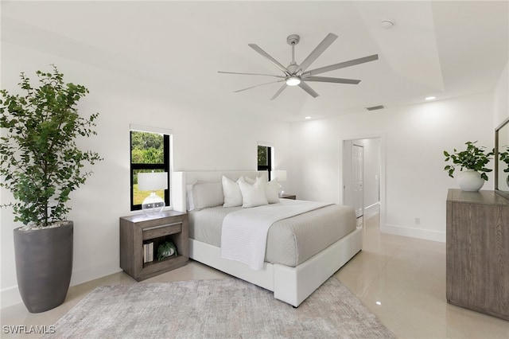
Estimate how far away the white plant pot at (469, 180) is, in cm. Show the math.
Endpoints: (456, 180), (485, 180)
Physical size ≈ 34.7 cm
Size in pixels = 485 − 456 = 29 px
Focal length ≈ 240 px
Distance = focal length × physical size ÷ size in pixels = 240 × 34.7 ÷ 29 = 287.2 cm
